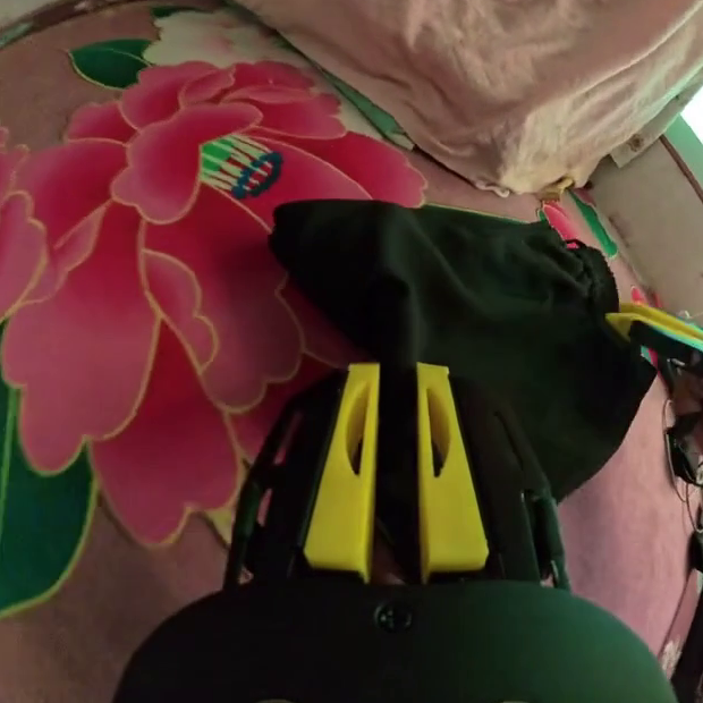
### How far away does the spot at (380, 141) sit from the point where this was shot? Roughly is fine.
~31 centimetres

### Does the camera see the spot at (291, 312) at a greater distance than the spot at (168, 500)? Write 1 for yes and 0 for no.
1

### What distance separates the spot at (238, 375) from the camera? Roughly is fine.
~19 centimetres

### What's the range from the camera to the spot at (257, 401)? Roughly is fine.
~19 centimetres

